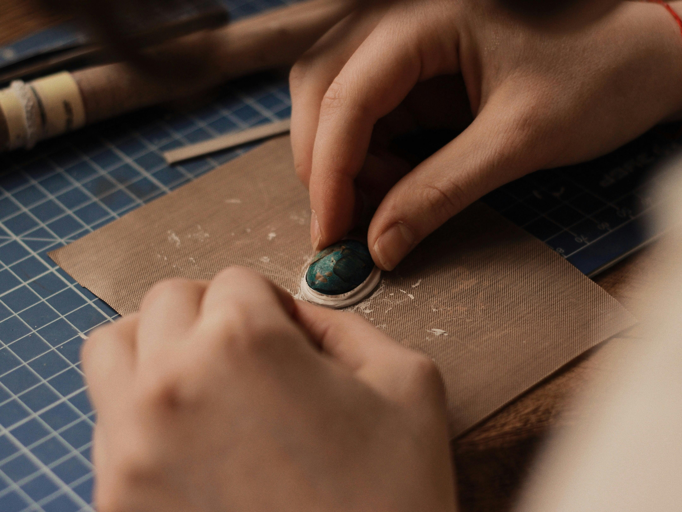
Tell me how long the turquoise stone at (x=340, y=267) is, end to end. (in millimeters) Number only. 18
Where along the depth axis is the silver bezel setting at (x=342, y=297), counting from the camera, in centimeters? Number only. 25.7
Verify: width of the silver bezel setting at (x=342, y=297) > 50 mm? No
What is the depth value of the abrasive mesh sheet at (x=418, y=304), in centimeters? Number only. 25.6
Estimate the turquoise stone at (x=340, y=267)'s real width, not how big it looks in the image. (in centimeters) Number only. 1.3
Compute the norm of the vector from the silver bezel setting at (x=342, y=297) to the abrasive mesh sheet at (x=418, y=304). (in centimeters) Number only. 2.0
